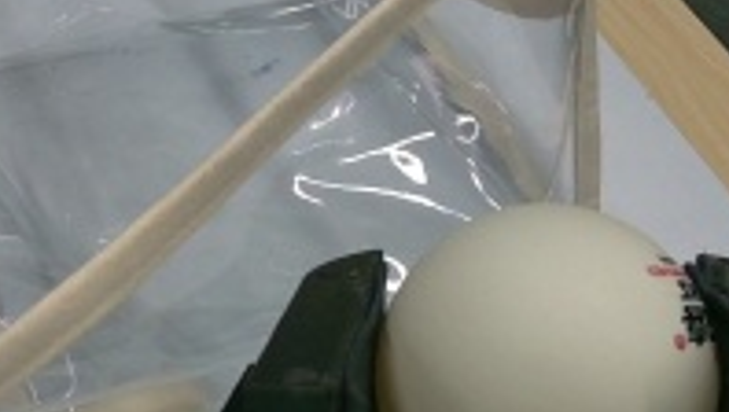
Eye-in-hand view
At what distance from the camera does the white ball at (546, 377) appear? Its depth is about 78 millimeters.
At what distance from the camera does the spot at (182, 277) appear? Its depth is about 344 millimeters.
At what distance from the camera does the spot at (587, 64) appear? Its depth is about 266 millimeters.
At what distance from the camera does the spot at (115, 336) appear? Its depth is about 327 millimeters.
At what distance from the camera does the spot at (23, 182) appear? Its depth is about 362 millimeters.
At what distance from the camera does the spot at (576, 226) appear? Its depth is about 90 millimeters.
